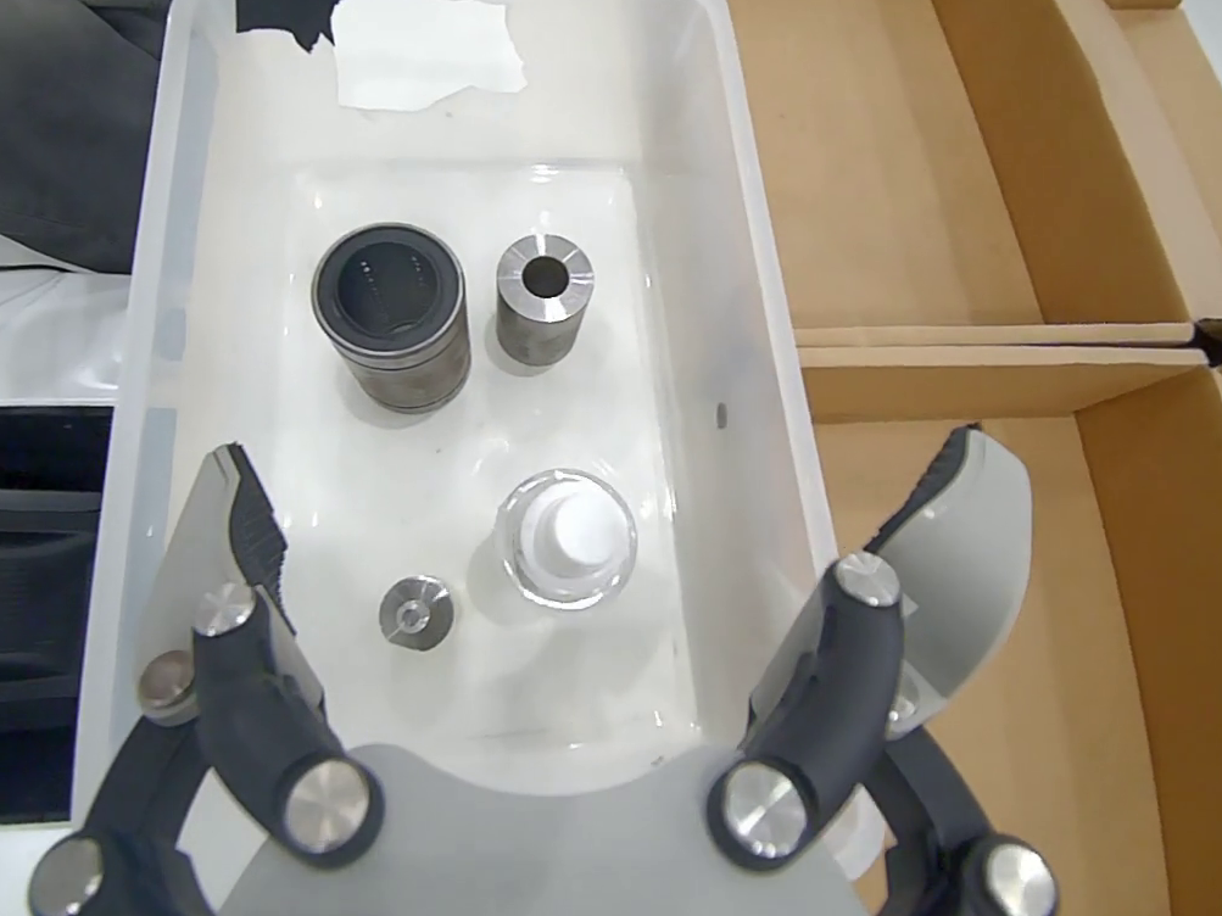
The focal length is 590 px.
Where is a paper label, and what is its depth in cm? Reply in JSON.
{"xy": [428, 48], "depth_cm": 23.0}
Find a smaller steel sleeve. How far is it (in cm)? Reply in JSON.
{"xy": [543, 299], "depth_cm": 22.4}
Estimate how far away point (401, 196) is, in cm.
28.7
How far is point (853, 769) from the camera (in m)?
0.065
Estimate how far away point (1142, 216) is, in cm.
25.4
